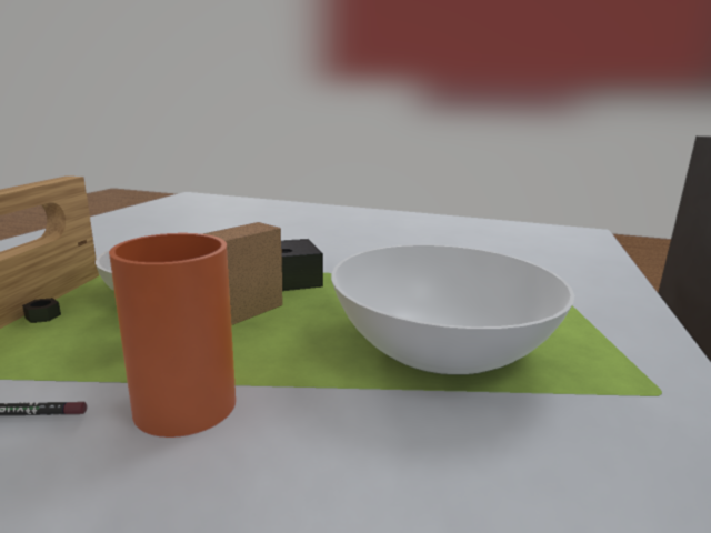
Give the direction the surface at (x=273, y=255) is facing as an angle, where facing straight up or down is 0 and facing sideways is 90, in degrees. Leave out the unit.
90
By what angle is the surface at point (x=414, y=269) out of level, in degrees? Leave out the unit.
63
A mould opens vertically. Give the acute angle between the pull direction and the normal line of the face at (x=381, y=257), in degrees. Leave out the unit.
72
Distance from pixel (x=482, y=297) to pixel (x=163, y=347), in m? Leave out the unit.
0.298
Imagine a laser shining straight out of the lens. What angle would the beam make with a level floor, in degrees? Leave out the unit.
19
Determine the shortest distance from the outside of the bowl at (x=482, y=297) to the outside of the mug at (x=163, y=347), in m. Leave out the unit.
0.082
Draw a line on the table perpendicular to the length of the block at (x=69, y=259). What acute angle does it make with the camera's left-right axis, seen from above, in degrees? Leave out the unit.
7
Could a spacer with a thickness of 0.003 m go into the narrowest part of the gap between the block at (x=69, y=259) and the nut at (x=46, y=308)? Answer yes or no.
yes
